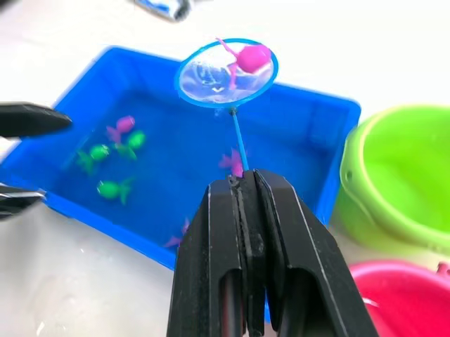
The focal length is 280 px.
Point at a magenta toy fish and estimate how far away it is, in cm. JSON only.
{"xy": [124, 126], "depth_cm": 33.3}
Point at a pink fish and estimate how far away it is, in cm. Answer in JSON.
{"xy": [254, 56], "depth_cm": 20.4}
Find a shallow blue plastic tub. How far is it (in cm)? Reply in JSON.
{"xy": [296, 129], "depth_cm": 29.1}
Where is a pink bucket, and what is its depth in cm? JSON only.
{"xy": [418, 309], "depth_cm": 17.3}
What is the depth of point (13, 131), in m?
0.204
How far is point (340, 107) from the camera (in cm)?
24.5
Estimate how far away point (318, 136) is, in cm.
27.9
